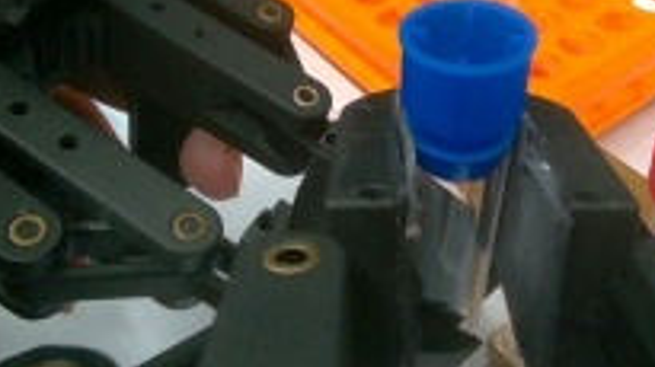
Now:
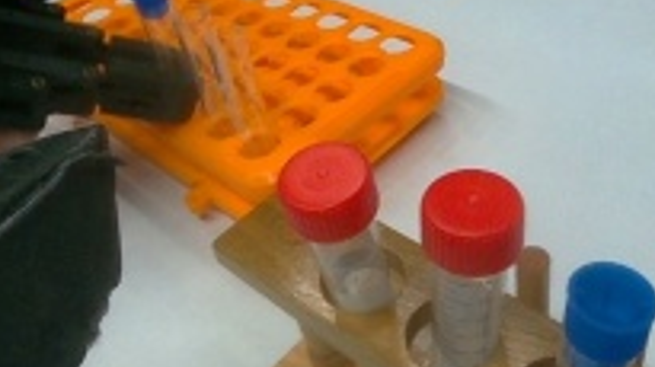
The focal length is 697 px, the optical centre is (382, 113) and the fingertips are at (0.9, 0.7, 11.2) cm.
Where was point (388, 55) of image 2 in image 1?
[642, 13]
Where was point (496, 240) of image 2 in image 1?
out of view
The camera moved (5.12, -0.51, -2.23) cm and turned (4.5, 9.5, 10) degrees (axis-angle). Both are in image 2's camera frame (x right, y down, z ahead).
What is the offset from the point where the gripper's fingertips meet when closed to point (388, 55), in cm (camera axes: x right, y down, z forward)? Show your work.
Match in image 1: (642, 13)
Lens distortion: small
With the camera's turn undone = (642, 13) rotated by (-4.5, -9.5, -10) degrees = (500, 40)
Parallax in x = 500 - 388 = 112 px
Pixels from centre = 500 - 382 = 118 px
Depth = (focal length · move right - pixels from centre · move ahead) / parallax = (697 · 5.12 - 118 · (-2.23)) / 112 = (3568.64 - (-263.14)) / 112 = 3831.78 / 112 = 34.2 cm
Right of the camera = (x - centre x) · depth / focal length = (388 - 382) · 34.2 / 697 = 0.3 cm
Down from the camera = (y - centre y) · depth / focal length = (55 - 113) · 34.2 / 697 = -2.8 cm
Offset = (right, down, depth) - fingertips = (0.3, -2.8, 34.2) - (0.9, 0.7, 11.2) = (-0.6, -3.5, 23.0) cm
Between the fingers? no
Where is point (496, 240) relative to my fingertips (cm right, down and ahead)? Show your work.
Match in image 1: out of view, so can't triangulate
Estimated depth ≈ 13.1 cm
Right of the camera = (x - centre x) · depth / focal length = (496 - 382) · 13.1 / 697 = 2.1 cm
Down from the camera = (y - centre y) · depth / focal length = (240 - 113) · 13.1 / 697 = 2.4 cm
Offset = (right, down, depth) - fingertips = (2.1, 2.4, 13.1) - (0.9, 0.7, 11.2) = (1.2, 1.7, 1.9) cm
Between the fingers? no
